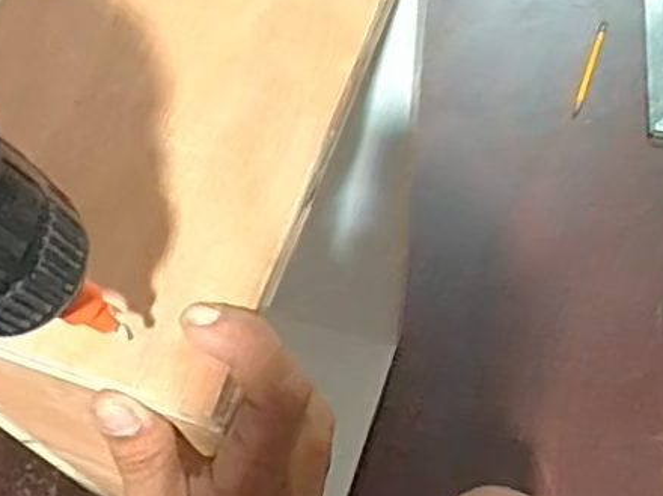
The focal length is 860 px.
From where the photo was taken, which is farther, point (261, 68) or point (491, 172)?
point (491, 172)

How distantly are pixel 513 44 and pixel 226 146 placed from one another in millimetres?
787

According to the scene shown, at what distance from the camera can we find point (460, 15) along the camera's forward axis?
1060 mm

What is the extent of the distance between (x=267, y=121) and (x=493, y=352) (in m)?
0.582

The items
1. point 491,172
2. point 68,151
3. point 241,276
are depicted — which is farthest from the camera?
point 491,172

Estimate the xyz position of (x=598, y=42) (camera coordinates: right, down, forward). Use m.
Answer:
(0.307, -0.234, 1.001)

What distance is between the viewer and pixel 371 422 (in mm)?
788

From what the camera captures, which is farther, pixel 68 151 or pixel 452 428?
pixel 452 428

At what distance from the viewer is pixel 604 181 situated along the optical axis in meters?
0.924

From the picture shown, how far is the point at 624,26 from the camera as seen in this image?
100.9 centimetres

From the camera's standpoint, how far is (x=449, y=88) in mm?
1006

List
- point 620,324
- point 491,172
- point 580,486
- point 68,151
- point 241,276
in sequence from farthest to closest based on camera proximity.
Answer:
point 491,172, point 620,324, point 580,486, point 68,151, point 241,276

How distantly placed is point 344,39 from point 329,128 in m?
0.041

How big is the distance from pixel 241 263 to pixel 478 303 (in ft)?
2.025

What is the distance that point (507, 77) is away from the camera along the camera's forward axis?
3.289 feet

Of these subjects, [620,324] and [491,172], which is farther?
[491,172]

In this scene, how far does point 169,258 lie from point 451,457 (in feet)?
1.808

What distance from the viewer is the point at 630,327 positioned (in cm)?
85.4

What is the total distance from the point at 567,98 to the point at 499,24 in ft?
0.463

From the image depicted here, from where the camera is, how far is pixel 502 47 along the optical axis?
1.026 m

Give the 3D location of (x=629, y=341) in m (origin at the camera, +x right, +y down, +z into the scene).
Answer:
(0.295, 0.093, 0.848)

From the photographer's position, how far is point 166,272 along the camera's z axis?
0.941 feet

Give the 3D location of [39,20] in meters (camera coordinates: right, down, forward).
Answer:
(-0.113, -0.088, 0.341)
